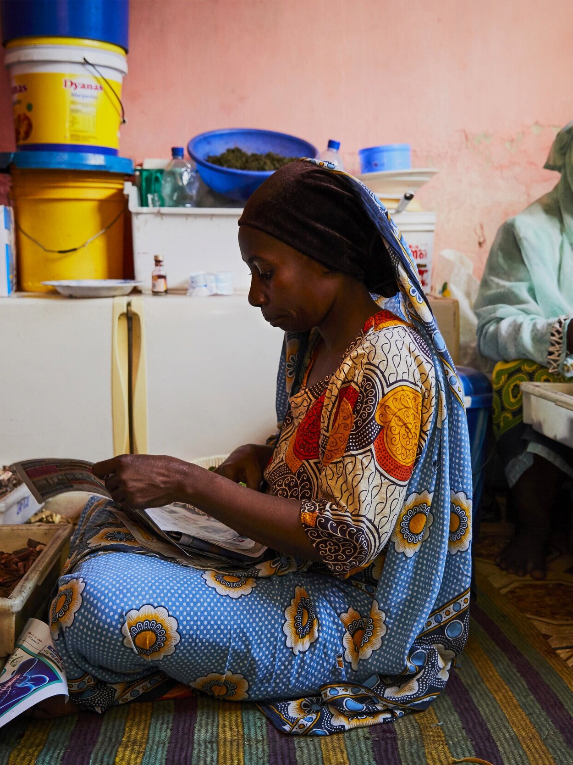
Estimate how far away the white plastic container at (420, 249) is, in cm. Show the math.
Edge pixels: (431, 211), (425, 292)
Physical size ≈ 31.7 cm
Size in the image = √((431 - 425)² + (292 - 211)²) = 81 px
Focal length ≈ 850 px
Distance from the camera = focal length · physical size / size in the image = 850 · 31.7 / 81 = 332.7 cm
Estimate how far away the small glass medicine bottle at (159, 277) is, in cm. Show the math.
Edge pixels: (159, 254), (159, 295)
Physical size ≈ 14.7 cm
Size in the image = 295 - 254 = 41 px
Distance from the camera = focal length · physical size / size in the image = 850 · 14.7 / 41 = 304.8 cm
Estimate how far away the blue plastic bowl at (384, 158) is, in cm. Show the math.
Edge pixels: (359, 160), (410, 155)
Physical size ≈ 20.4 cm
Size in the image = √((410 - 359)² + (160 - 155)²) = 51 px
Distance from the camera = focal length · physical size / size in the image = 850 · 20.4 / 51 = 340.0 cm
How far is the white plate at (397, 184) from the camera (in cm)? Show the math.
Edge pixels: (357, 178), (437, 171)
Physical size ≈ 31.4 cm
Size in the image = √((437 - 357)² + (178 - 171)²) = 80 px
Distance from the camera = focal length · physical size / size in the image = 850 · 31.4 / 80 = 333.6 cm
